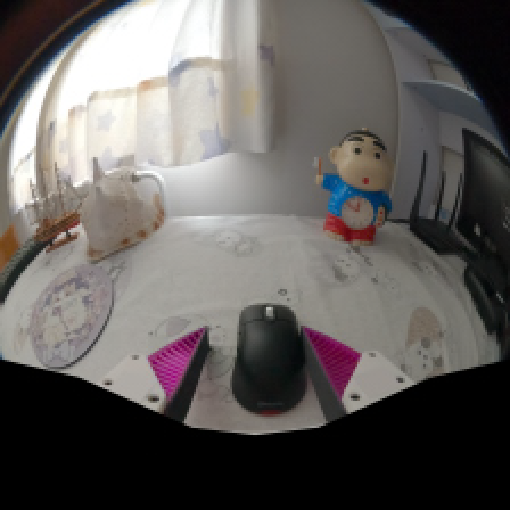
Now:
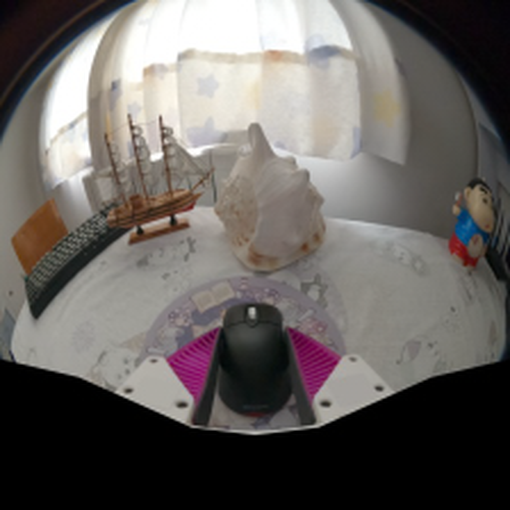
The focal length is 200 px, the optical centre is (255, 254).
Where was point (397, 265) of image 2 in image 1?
[209, 248]
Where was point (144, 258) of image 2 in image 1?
[48, 260]
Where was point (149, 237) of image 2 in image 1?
[56, 247]
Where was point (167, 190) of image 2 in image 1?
[62, 212]
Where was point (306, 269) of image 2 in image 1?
[120, 258]
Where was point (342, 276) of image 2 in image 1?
[143, 261]
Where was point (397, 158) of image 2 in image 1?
[259, 148]
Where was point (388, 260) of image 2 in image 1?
[201, 245]
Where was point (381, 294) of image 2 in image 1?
[168, 274]
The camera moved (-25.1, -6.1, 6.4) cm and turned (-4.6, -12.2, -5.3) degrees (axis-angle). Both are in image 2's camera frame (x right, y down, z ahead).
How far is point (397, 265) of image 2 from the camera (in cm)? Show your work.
Match in image 1: (209, 248)
Lens distortion: too large to triangulate
Estimated depth ≈ 28.2 cm
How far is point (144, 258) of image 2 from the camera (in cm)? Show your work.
Match in image 1: (48, 260)
Lens distortion: too large to triangulate
Estimated depth ≈ 30.6 cm
